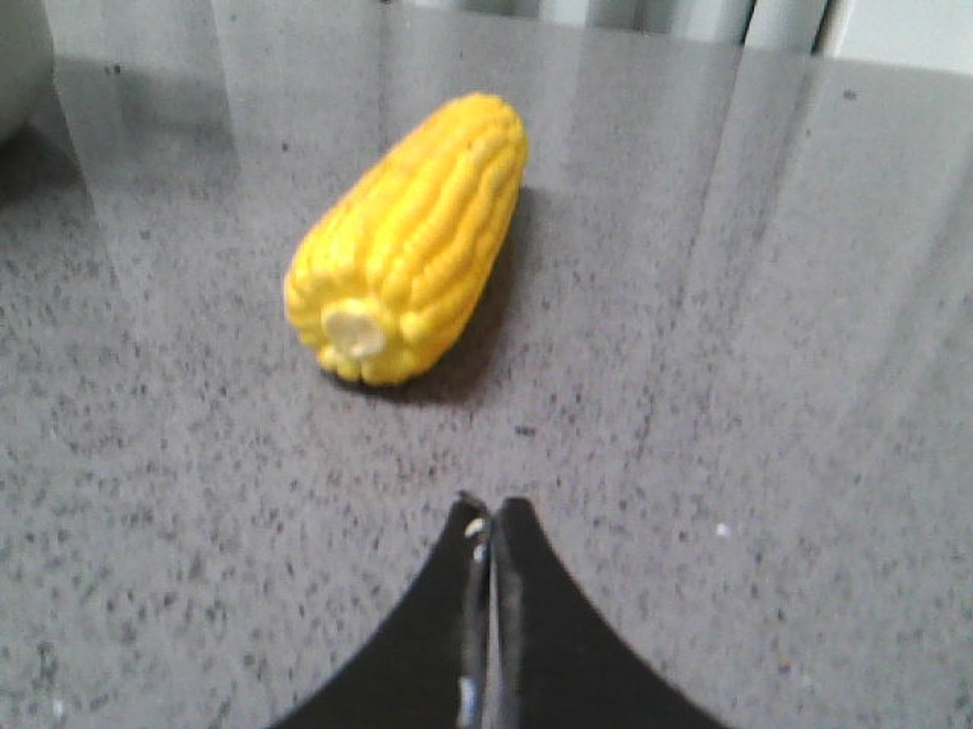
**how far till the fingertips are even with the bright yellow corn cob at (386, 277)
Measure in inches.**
3.5 inches.

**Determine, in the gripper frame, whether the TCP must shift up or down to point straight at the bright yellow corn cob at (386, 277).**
Up.

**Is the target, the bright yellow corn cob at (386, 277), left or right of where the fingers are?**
Left.

